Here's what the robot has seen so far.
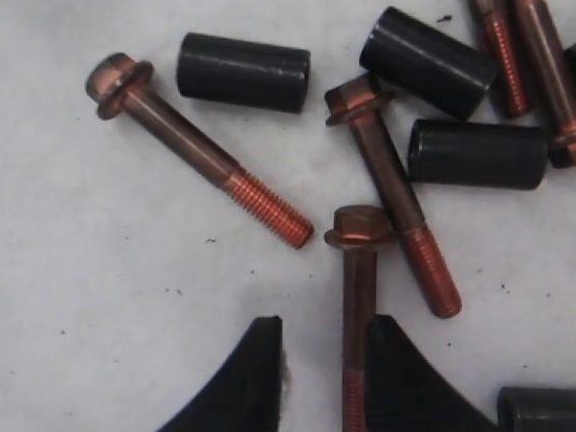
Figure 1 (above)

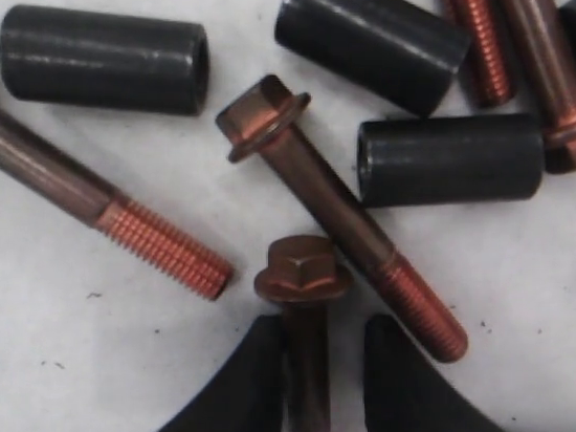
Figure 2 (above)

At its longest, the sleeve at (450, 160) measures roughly four centimetres.
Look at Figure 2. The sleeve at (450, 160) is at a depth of eleven centimetres.
